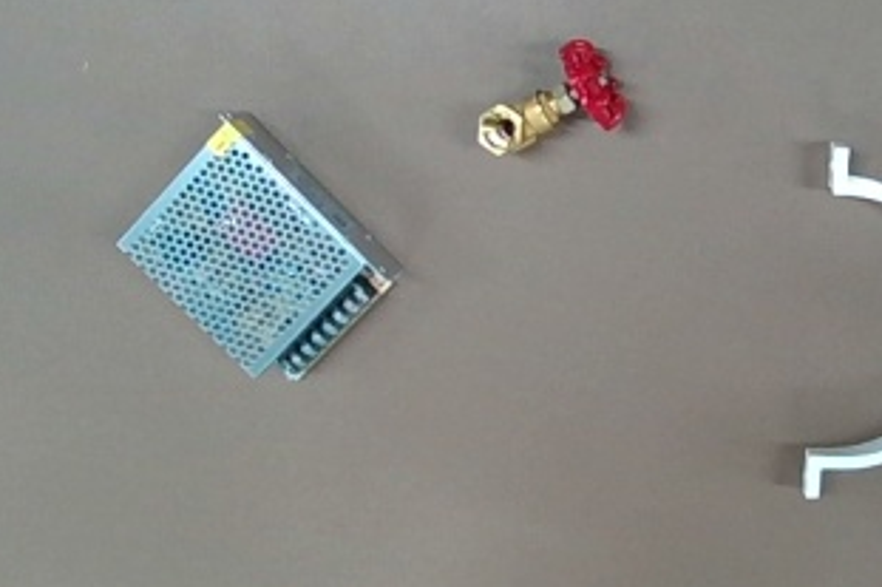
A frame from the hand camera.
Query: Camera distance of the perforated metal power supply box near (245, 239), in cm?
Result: 61.6 centimetres
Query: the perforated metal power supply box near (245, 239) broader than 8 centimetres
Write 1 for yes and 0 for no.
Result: 1
